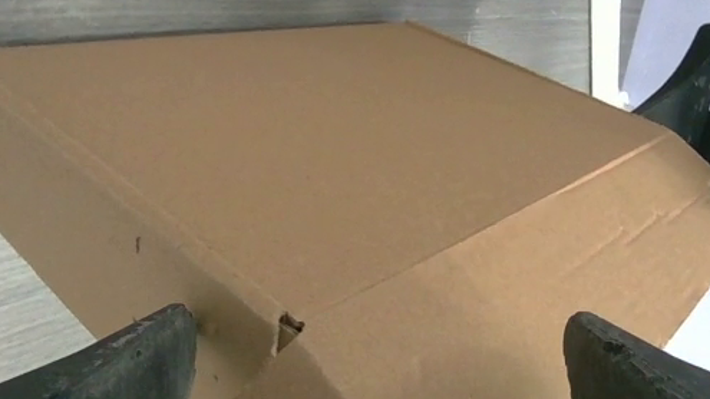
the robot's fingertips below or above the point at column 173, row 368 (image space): Above.
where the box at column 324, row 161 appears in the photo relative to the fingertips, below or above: Above.
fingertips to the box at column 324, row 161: 6.1 cm.
